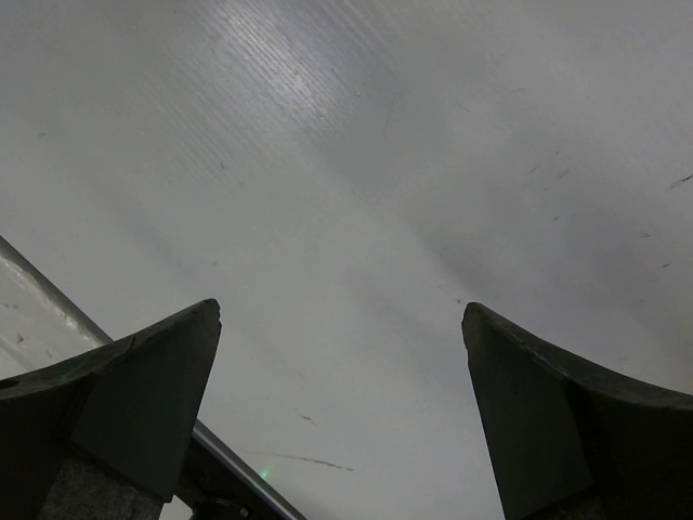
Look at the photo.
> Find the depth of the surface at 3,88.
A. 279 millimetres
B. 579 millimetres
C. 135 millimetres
A
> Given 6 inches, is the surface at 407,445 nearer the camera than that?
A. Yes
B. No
B
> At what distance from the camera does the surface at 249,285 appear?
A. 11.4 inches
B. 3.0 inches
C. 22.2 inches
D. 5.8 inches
A
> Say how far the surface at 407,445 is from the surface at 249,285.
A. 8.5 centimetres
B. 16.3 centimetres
B
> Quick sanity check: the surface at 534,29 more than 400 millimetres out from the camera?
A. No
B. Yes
A
